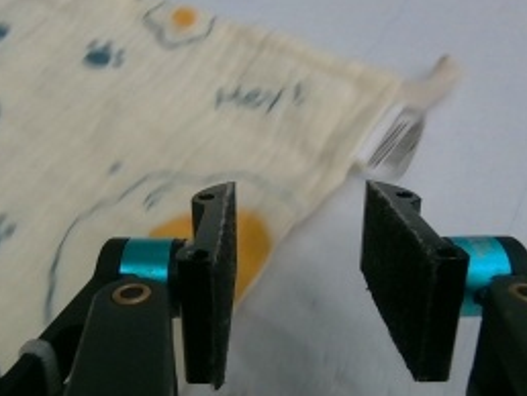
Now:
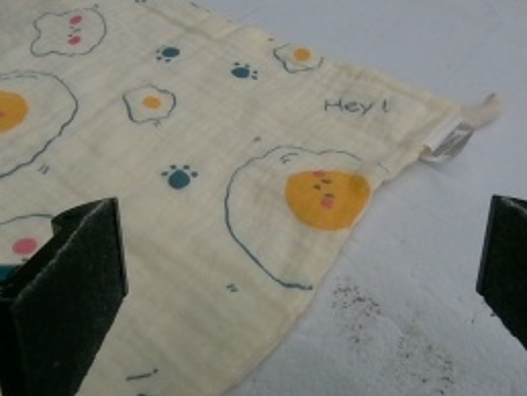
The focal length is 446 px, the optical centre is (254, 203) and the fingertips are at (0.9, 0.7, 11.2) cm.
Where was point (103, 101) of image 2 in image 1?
out of view
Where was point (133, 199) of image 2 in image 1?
out of view
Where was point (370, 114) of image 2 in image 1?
[279, 108]
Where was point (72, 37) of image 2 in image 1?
out of view
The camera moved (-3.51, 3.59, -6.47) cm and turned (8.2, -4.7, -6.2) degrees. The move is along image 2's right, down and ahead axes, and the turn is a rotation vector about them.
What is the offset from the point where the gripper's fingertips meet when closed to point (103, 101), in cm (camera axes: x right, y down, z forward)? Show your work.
In image 1: out of view, so can't triangulate
Depth by eye: about 23.5 cm
Right of the camera = (x - centre x) * depth / focal length = (103 - 254) * 23.5 / 446 = -8.0 cm
Down from the camera = (y - centre y) * depth / focal length = (101 - 203) * 23.5 / 446 = -5.4 cm
From the fingertips = (right, down, depth) - fingertips = (-8.0, -5.4, 23.5) - (0.9, 0.7, 11.2) = (-8.9, -6.1, 12.3) cm
Would the fingertips close on that exact spot? no
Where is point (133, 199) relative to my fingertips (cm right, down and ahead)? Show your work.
In image 1: out of view, so can't triangulate
Depth by eye: about 19.1 cm
Right of the camera = (x - centre x) * depth / focal length = (133 - 254) * 19.1 / 446 = -5.2 cm
Down from the camera = (y - centre y) * depth / focal length = (199 - 203) * 19.1 / 446 = -0.2 cm
From the fingertips = (right, down, depth) - fingertips = (-5.2, -0.2, 19.1) - (0.9, 0.7, 11.2) = (-6.1, -0.9, 7.9) cm
Would the fingertips close on that exact spot? no
